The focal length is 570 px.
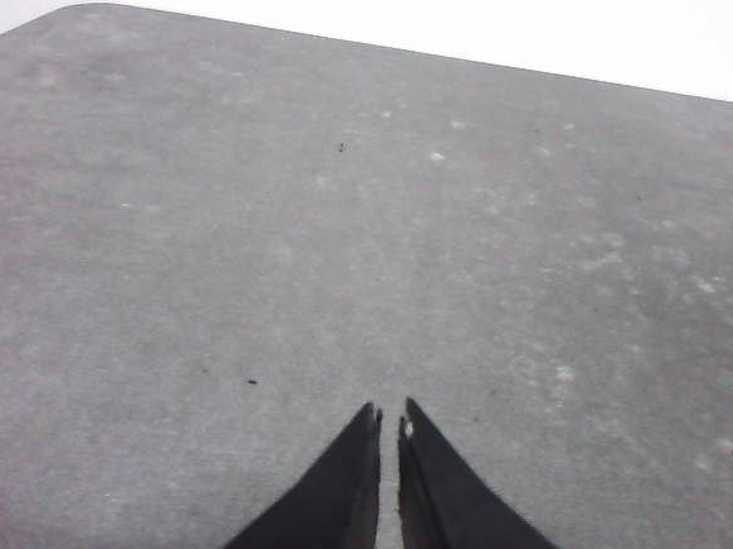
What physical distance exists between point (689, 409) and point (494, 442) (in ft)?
0.350

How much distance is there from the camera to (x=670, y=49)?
65.9cm

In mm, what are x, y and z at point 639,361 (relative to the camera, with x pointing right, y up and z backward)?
(145, -46, -300)

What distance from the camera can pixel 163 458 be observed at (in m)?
0.225

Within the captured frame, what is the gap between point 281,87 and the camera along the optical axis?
545 mm

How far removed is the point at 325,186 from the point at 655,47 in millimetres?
483

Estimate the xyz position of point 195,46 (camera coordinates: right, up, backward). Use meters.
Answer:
(-0.177, 0.237, -0.610)

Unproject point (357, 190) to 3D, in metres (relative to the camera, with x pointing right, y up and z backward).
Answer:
(-0.006, 0.060, -0.410)

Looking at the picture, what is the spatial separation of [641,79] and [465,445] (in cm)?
60.6

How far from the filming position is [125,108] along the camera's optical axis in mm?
468

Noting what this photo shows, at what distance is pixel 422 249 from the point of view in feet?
1.180

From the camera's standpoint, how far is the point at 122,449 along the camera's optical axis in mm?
226

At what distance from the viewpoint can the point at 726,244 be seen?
1.343 ft

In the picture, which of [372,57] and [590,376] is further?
[372,57]

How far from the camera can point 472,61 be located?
27.18 inches

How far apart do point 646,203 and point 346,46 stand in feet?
1.295

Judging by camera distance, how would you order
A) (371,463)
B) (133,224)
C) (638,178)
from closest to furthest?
1. (371,463)
2. (133,224)
3. (638,178)

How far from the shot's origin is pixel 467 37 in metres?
0.672

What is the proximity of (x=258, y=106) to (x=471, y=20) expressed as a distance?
30.1 centimetres

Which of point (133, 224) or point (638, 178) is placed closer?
point (133, 224)

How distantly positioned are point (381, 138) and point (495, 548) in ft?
1.437

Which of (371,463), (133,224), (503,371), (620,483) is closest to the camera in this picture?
(371,463)

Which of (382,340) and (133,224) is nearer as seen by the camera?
(382,340)
